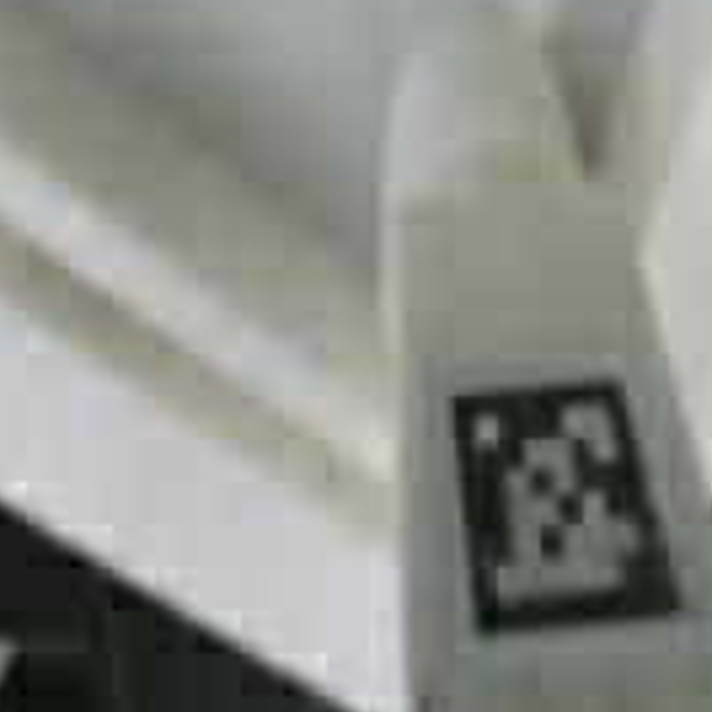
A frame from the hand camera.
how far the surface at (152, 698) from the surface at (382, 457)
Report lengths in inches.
3.1 inches
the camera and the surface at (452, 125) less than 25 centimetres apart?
Yes
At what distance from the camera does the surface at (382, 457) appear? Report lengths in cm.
13.7 centimetres
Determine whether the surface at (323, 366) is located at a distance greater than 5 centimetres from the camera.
Yes
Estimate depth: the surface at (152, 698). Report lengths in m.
0.191 metres
